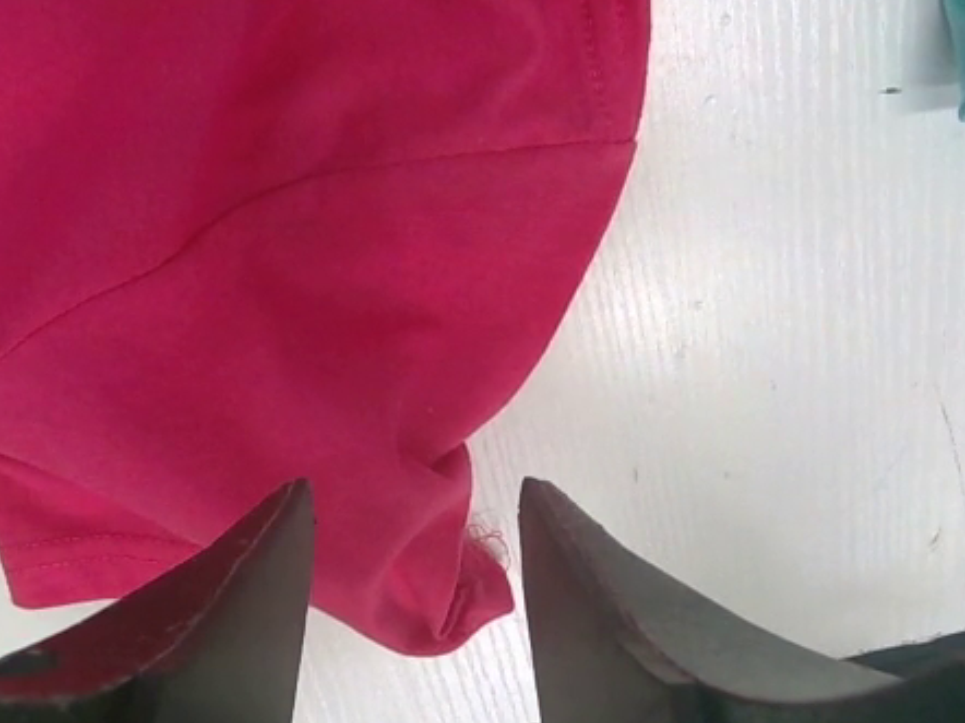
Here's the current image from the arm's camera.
- how far ahead along the gripper direction is the cloth near column 193, row 186
Answer in a sentence.
- The gripper's remaining advance to be level with the cloth near column 193, row 186 is 84 mm.
- Would a move to the left bring the gripper in line with the cloth near column 193, row 186? Yes or no?
- Yes.
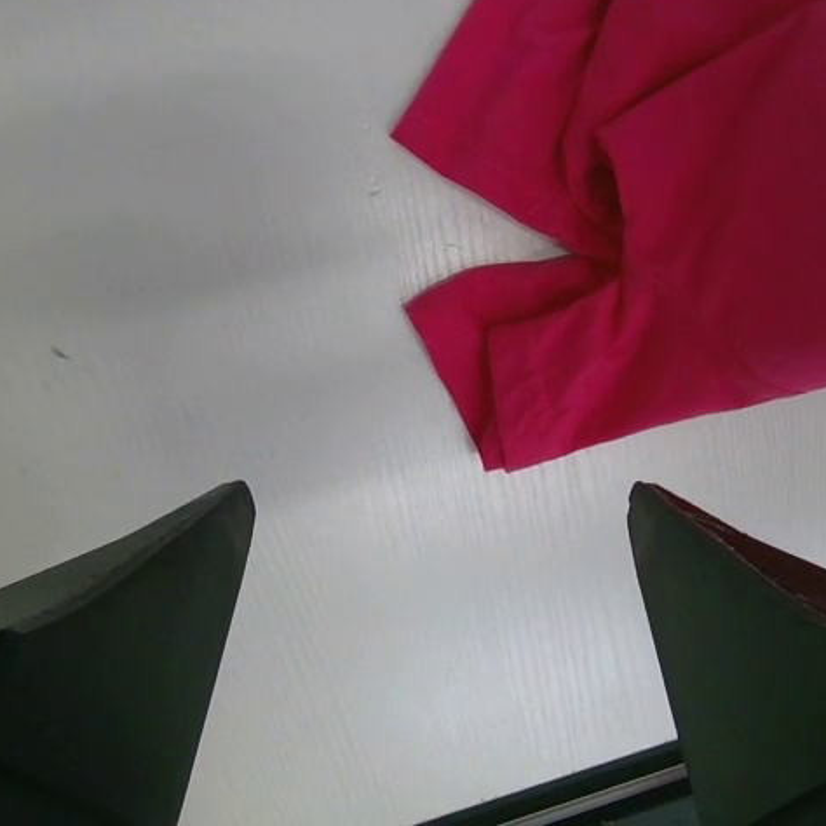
- how far ahead along the gripper direction is the pink cloth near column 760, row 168
Answer in a sentence.
- The gripper's remaining advance to be level with the pink cloth is 125 mm.
- Would a move to the left bring the gripper in line with the pink cloth? Yes or no?
- No.
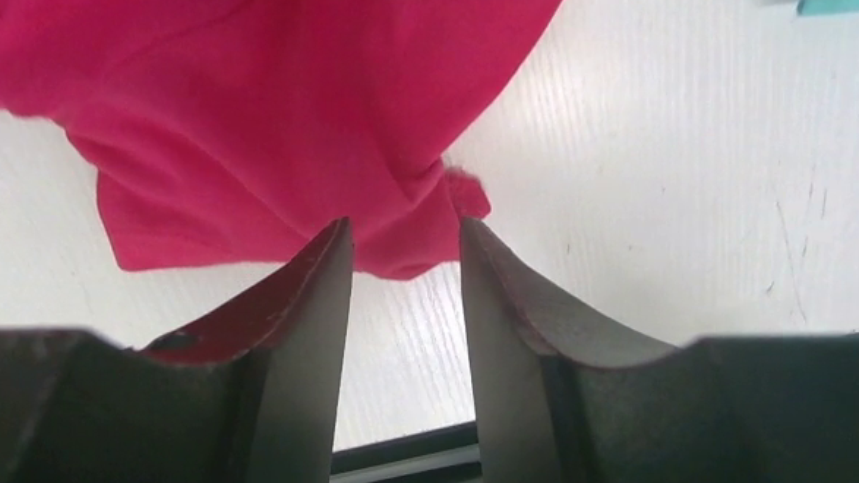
- how far ahead along the gripper direction is the cloth near column 259, row 6
Answer in a sentence.
- The gripper's remaining advance to be level with the cloth near column 259, row 6 is 76 mm.
- Would a move to the left bring the gripper in line with the cloth near column 259, row 6? Yes or no?
- Yes.
